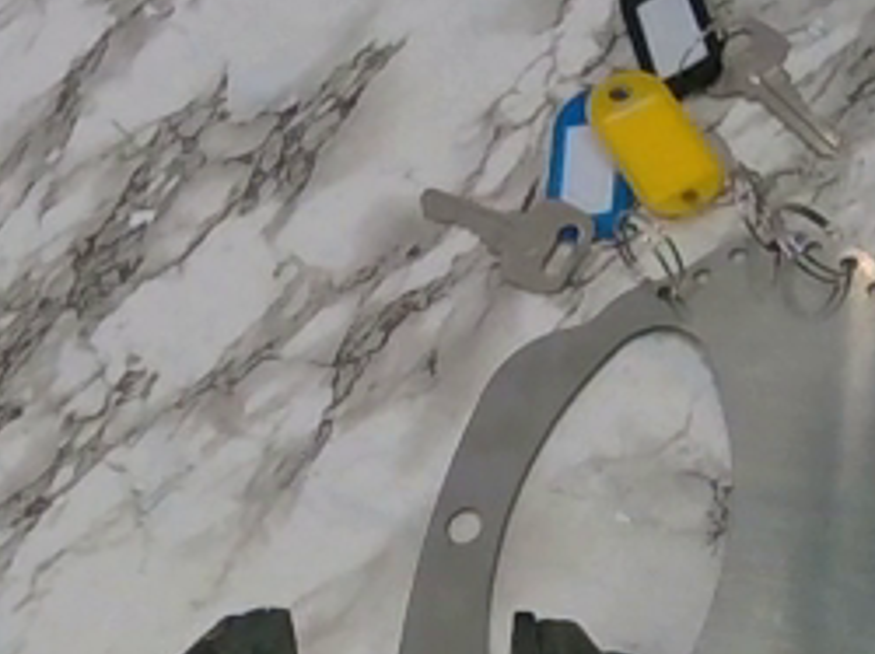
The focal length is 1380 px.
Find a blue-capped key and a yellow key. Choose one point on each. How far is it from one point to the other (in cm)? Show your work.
Blue-capped key: at (579, 173), depth: about 35.6 cm
Yellow key: at (656, 145), depth: about 34.5 cm
Offset across the image: about 1.9 cm
Depth offset = 35.6 - 34.5 = 1.1 cm
Total distance = sqrt(offset across the image^2 + depth offset^2) = sqrt(1.9^2 + 1.1^2) = 2.2 cm
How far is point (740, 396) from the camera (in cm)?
31.5
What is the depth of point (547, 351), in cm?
33.6
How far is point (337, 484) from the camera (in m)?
0.337
